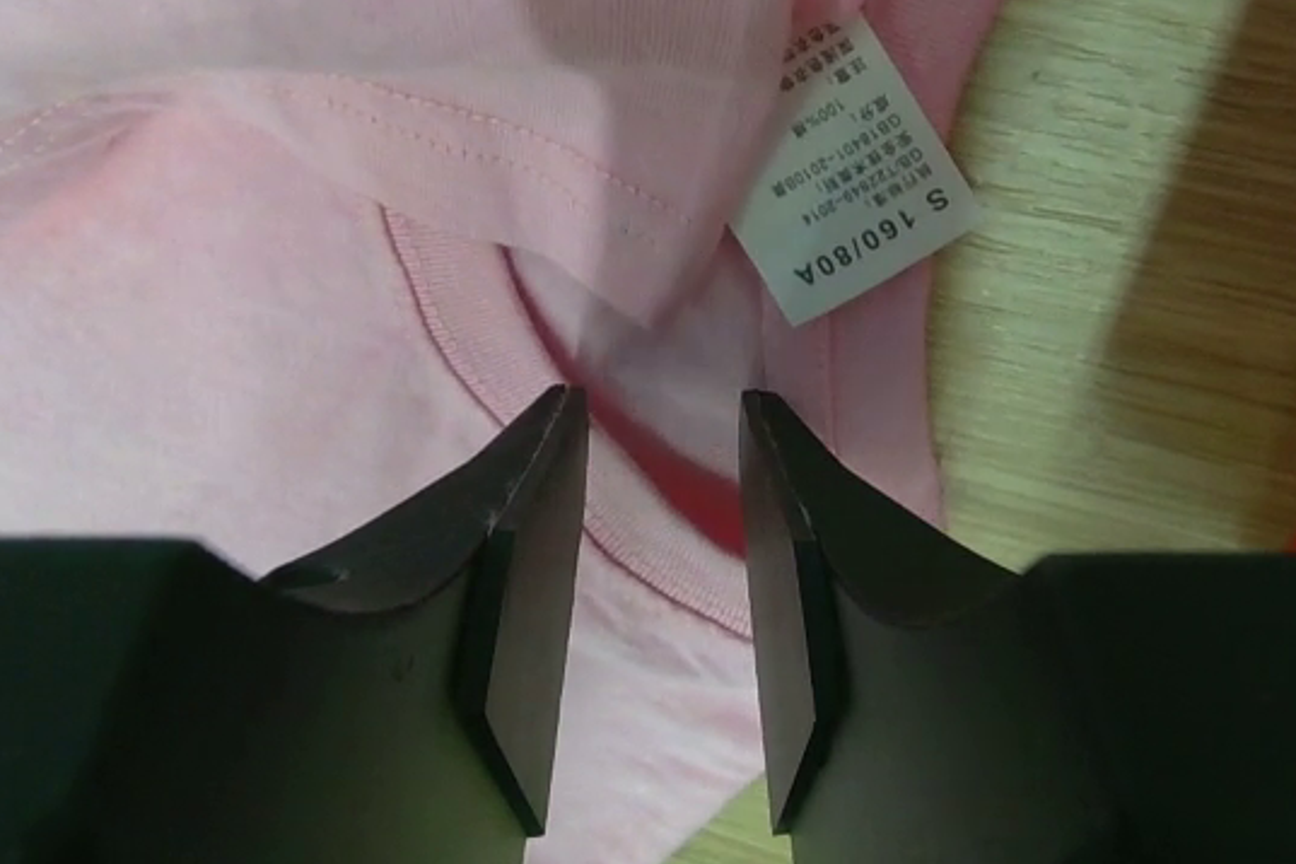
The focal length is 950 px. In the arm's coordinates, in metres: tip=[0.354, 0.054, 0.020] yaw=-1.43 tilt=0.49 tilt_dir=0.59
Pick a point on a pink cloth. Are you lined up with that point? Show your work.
Pink cloth: pixel (341, 66)
Spot straight below the gripper: (664, 392)
Error right in the picture: about -0.028 m
Error up in the picture: about 0.058 m
Picture right, in the arm's axes = (cos(yaw), sin(yaw)) = (cos(-1.43), sin(-1.43)) = (0.140, -0.990)
Picture up, in the arm's axes = (-sin(yaw), cos(yaw)) = (0.990, 0.140)
Move = error right * picture right + error up * picture up = -0.028 * (0.140, -0.990) + 0.058 * (0.990, 0.140) = (0.054, 0.036) m
Target = tip + move = (0.354, 0.054) + (0.054, 0.036) = (0.408, 0.090) m
Distance to move = sqrt(0.054^2 + 0.036^2) = 0.065 m
Lined up (within 0.02 m)? 0.065 >= 0.02, so no
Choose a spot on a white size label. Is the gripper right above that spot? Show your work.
White size label: pixel (860, 194)
Spot straight below the gripper: (664, 392)
Error right in the picture: about 0.029 m
Error up in the picture: about 0.038 m
Picture right, in the arm's axes = (cos(yaw), sin(yaw)) = (cos(-1.43), sin(-1.43)) = (0.140, -0.990)
Picture up, in the arm's axes = (-sin(yaw), cos(yaw)) = (0.990, 0.140)
Move = error right * picture right + error up * picture up = 0.029 * (0.140, -0.990) + 0.038 * (0.990, 0.140) = (0.042, -0.023) m
Target = tip + move = (0.354, 0.054) + (0.042, -0.023) = (0.396, 0.031) m
Distance to move = sqrt(0.042^2 + (-0.023)^2) = 0.048 m
Lined up (within 0.02 m)? 0.048 >= 0.02, so no
